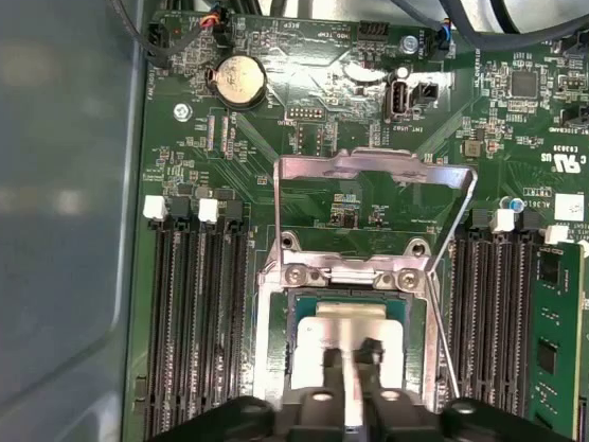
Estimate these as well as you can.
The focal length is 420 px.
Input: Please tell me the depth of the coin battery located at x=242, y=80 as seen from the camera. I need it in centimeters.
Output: roughly 17.4 centimeters
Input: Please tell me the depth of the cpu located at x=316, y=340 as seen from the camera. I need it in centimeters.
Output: roughly 16.8 centimeters
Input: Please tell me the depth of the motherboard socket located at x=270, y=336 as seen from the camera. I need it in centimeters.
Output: roughly 17.4 centimeters
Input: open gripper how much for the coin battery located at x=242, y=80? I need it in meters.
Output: roughly 0.022 meters
